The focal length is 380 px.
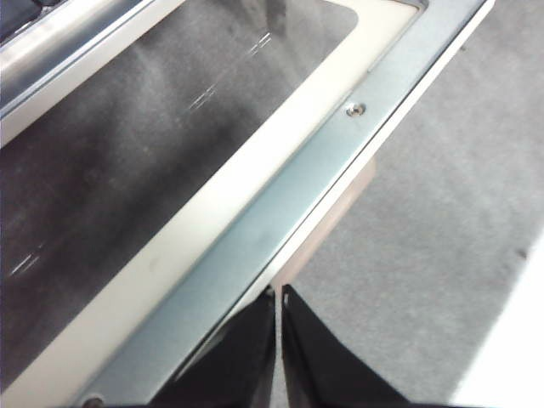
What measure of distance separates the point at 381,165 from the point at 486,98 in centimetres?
10.9

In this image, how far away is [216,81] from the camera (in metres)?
0.250

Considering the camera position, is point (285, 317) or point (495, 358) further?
point (495, 358)

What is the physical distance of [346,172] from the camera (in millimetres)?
119

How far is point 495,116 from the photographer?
294 millimetres

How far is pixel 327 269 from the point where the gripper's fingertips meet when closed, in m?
0.120

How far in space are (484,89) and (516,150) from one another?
52 millimetres

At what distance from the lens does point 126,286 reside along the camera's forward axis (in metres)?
0.120

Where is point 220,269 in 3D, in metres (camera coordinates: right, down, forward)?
(-0.017, 0.019, 0.112)

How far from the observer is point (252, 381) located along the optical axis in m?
0.079

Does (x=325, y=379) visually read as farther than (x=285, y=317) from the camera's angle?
No

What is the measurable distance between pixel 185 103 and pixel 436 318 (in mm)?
209

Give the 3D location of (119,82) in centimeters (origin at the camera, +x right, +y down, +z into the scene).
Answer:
(-9.6, -7.4, 23.6)

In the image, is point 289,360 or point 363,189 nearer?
point 289,360

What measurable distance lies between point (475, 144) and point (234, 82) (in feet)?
0.589

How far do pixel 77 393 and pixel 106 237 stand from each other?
11.9 cm

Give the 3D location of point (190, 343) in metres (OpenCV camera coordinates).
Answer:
(-0.023, 0.037, 0.103)

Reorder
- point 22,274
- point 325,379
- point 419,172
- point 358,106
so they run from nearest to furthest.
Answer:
point 325,379 → point 358,106 → point 22,274 → point 419,172

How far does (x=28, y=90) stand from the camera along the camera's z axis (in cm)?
18.4

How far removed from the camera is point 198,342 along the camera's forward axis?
0.103 metres

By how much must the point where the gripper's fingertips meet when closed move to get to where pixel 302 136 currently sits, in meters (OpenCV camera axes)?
(0.007, -0.053, 0.008)

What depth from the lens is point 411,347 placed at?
0.788ft

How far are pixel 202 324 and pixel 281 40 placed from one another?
220 millimetres

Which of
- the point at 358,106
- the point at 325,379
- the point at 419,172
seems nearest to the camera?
the point at 325,379

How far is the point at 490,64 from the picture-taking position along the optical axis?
0.305 m

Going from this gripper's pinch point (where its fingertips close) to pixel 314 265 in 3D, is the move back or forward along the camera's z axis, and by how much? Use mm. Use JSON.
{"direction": "forward", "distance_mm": 115}

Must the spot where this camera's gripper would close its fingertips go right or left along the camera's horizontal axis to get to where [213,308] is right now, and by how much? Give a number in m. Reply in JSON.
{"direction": "left", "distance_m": 0.019}
